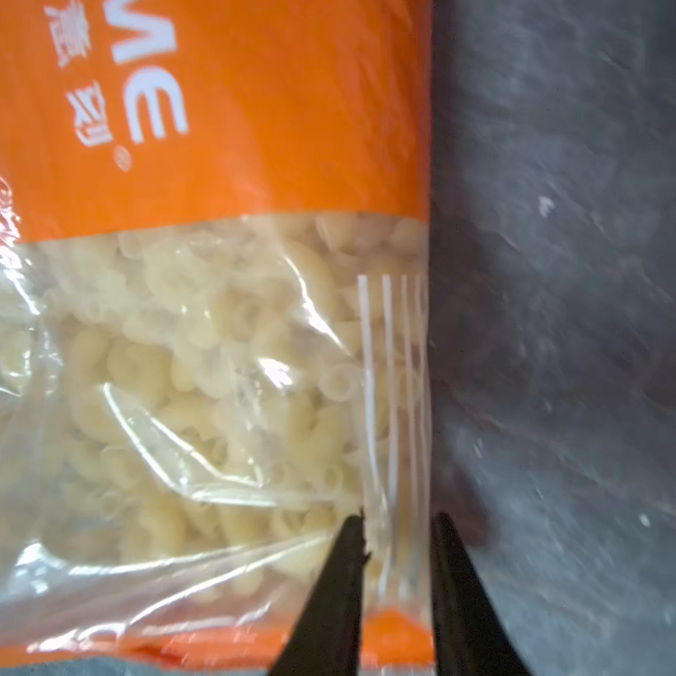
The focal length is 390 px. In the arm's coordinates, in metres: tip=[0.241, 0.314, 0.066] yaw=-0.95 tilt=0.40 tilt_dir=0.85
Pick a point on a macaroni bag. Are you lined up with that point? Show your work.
Macaroni bag: at (135, 159)
Where the gripper would land: (400, 449)
Offset right in the image ≈ -0.066 m
Offset up in the image ≈ 0.088 m
Image right, in the arm's axes = (cos(yaw), sin(yaw)) = (cos(-0.95), sin(-0.95)) = (0.582, -0.813)
Image up, in the arm's axes = (-sin(yaw), cos(yaw)) = (0.813, 0.582)
Move = offset right × image right + offset up × image up = -0.066 × (0.582, -0.813) + 0.088 × (0.813, 0.582) = (0.033, 0.105) m
Target = tip + move = (0.241, 0.314) + (0.033, 0.105) = (0.274, 0.419) m
Length of the move = √(0.033² + 0.105²) = 0.110 m
Lined up (within 0.02 m)? 0.110 ≥ 0.02, so no
